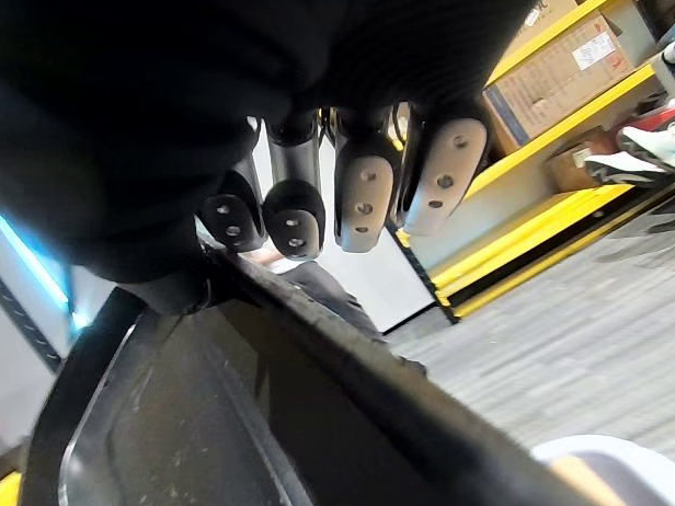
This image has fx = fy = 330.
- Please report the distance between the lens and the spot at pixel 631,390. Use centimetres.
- Roughly 77.2 cm.
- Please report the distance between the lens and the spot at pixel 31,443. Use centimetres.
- Roughly 12.7 cm.
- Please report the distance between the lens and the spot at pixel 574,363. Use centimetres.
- Roughly 96.8 cm.
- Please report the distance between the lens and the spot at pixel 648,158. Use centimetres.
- Roughly 109.3 cm.
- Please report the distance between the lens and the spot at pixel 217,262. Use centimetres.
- Roughly 9.6 cm.
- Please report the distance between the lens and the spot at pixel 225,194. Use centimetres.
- Roughly 8.1 cm.
